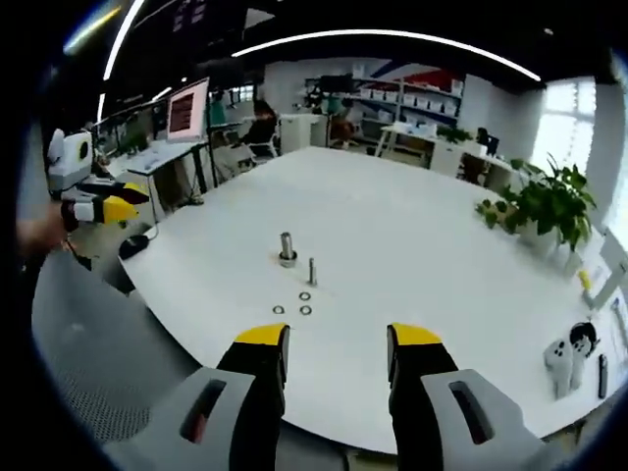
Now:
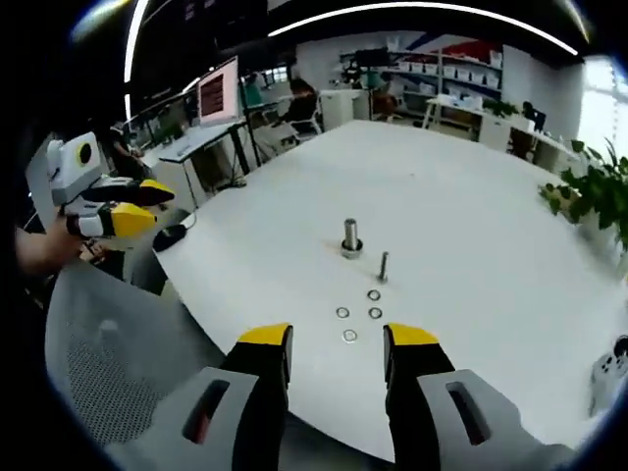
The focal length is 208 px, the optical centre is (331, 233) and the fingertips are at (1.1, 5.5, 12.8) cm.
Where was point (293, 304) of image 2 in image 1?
[236, 306]
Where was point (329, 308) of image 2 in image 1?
[267, 307]
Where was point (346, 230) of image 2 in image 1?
[283, 242]
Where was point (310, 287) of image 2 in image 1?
[252, 290]
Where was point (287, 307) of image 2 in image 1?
[233, 307]
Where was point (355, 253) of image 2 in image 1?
[291, 262]
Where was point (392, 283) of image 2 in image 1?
[320, 286]
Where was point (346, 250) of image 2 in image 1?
[284, 260]
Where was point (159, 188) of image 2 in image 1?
[138, 191]
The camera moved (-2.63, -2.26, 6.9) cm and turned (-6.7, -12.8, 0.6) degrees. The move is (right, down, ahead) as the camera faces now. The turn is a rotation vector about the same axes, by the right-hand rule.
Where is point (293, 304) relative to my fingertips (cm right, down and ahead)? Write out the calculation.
Match in image 1: (236, 306)
Lens distortion: too large to triangulate
Estimated depth ≈ 28.5 cm
Right of the camera ≈ -5.4 cm
Down from the camera ≈ 10.3 cm
Offset = (right, down, depth) − fingertips = (-5.4, 10.3, 28.5) − (1.1, 5.5, 12.8) = (-6.5, 4.8, 15.7) cm
Is that point where the fingertips would close? no
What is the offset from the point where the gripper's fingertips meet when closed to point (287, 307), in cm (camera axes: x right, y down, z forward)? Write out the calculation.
Match in image 1: (233, 307)
Lens distortion: too large to triangulate
Estimated depth ≈ 28.3 cm
Right of the camera ≈ -6.4 cm
Down from the camera ≈ 10.7 cm
Offset = (right, down, depth) − fingertips = (-6.4, 10.7, 28.3) − (1.1, 5.5, 12.8) = (-7.5, 5.2, 15.5) cm
Is that point where the fingertips would close? no
